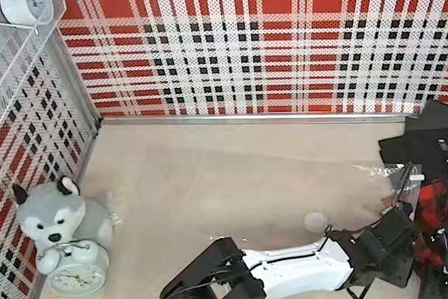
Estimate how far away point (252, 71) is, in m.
1.19
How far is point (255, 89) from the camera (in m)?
1.24
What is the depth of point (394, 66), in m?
1.18
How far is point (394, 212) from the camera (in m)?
0.71
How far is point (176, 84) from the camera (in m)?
1.22
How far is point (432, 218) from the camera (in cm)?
100.6
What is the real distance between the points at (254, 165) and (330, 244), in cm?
52.0
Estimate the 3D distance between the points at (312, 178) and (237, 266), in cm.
58.8
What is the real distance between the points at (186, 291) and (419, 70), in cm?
89.8
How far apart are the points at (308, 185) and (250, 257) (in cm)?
57.7
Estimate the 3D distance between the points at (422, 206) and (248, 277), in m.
0.59
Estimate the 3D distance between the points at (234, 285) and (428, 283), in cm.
40.0
